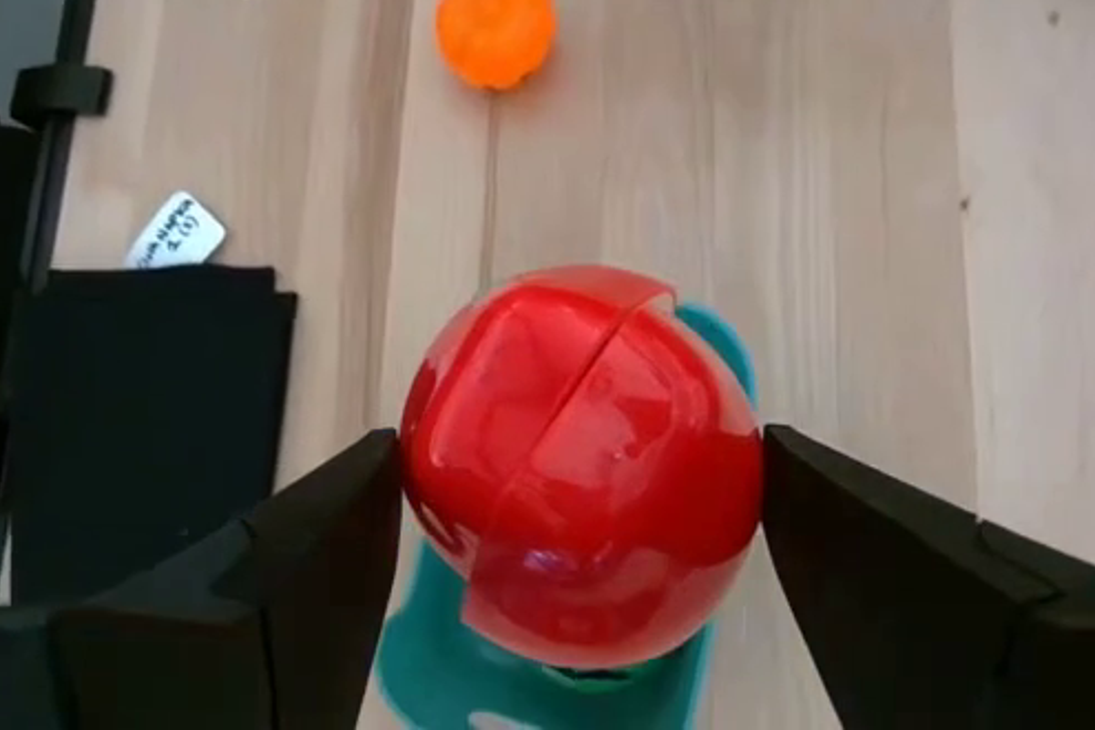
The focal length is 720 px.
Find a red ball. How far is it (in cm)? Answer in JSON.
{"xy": [582, 441], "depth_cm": 7.9}
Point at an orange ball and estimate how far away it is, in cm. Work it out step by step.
Pixel: (494, 7)
Edge pixels: (436, 25), (554, 25)
Span in the image = 554 - 436 = 118 px
Actual span: about 4.9 cm
Distance from the camera = focal length * actual span / span in the image = 720 * 4.9 / 118 = 29.9 cm
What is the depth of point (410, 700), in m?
0.23
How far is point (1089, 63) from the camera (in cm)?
27.2
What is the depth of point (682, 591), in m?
0.09
